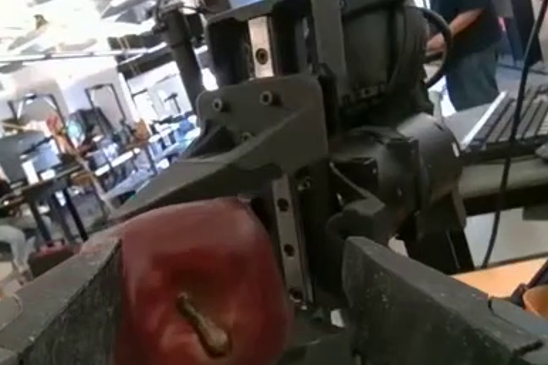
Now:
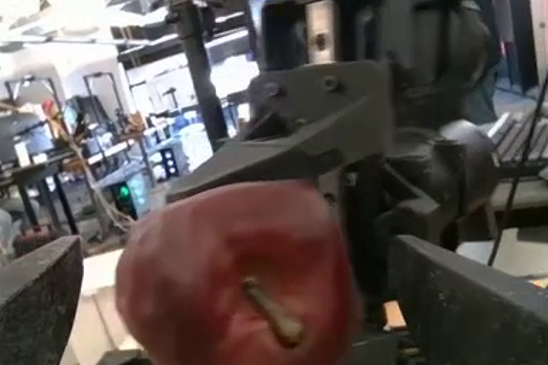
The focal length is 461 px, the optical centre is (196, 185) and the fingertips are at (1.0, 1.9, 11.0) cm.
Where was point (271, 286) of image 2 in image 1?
[202, 299]
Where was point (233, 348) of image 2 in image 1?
[165, 360]
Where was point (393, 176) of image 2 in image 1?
[341, 179]
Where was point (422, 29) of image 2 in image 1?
[366, 32]
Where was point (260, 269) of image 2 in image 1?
[192, 284]
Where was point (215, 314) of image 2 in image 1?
[147, 330]
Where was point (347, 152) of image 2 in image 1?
[284, 164]
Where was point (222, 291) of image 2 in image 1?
[153, 308]
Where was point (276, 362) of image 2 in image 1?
out of view
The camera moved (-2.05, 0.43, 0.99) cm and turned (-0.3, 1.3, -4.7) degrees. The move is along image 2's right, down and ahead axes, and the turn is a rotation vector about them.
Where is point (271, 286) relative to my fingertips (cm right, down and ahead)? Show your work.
In image 1: (202, 299)
Lens distortion: small
Without the rotation = (202, 299) rotated by (0.3, -1.3, 4.7) degrees = (182, 296)
Disparity in x = 182 - 271 = -89 px
Pixels from centre = 182 - 196 = -14 px
Depth = (focal length * move right - pixels from centre * move ahead) / disparity = (461 * (-2.05) - (-14) * 0.99) / (-89) = (-945.05 - (-13.86)) / (-89) = -931.19 / (-89) = 10.5 cm
Right of the camera = (x - centre x) * depth / focal length = (271 - 196) * 10.5 / 461 = 1.7 cm
Down from the camera = (y - centre y) * depth / focal length = (286 - 185) * 10.5 / 461 = 2.3 cm
From the fingertips = (right, down, depth) - fingertips = (1.7, 2.3, 10.5) - (1.0, 1.9, 11.0) = (0.7, 0.4, -0.5) cm
Between the fingers? yes
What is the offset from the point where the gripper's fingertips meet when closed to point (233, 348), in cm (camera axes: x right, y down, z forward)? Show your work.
In image 1: (165, 360)
Lens distortion: small
Without the rotation = (165, 360) rotated by (0.3, -1.3, 4.7) degrees = (140, 354)
Disparity in x = 140 - 233 = -93 px
Pixels from centre = 140 - 196 = -56 px
Depth = (focal length * move right - pixels from centre * move ahead) / disparity = (461 * (-2.05) - (-56) * 0.99) / (-93) = (-945.05 - (-55.44)) / (-93) = -889.61 / (-93) = 9.6 cm
Right of the camera = (x - centre x) * depth / focal length = (233 - 196) * 9.6 / 461 = 0.8 cm
Down from the camera = (y - centre y) * depth / focal length = (348 - 185) * 9.6 / 461 = 3.4 cm
From the fingertips = (right, down, depth) - fingertips = (0.8, 3.4, 9.6) - (1.0, 1.9, 11.0) = (-0.2, 1.5, -1.4) cm
Between the fingers? yes
